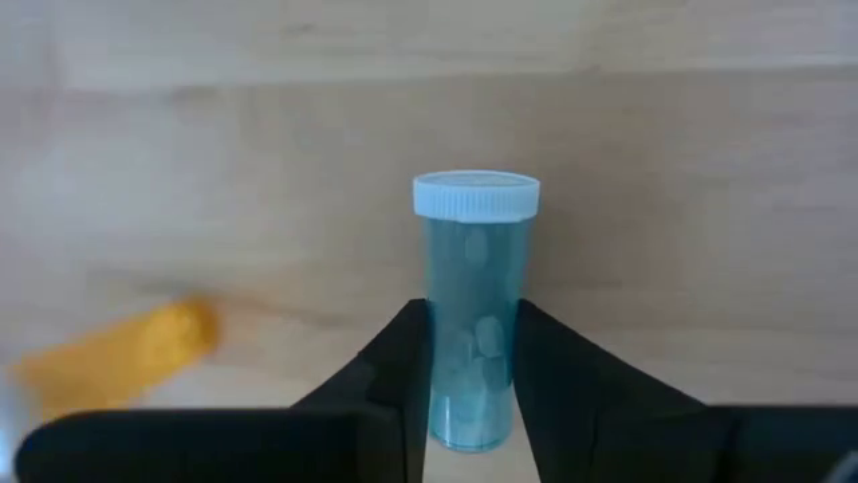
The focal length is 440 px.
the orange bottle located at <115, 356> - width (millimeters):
22
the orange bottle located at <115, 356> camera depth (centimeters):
11.8
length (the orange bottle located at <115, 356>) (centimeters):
5.5
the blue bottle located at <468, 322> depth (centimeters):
9.4
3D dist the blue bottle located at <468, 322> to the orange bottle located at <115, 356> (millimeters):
99
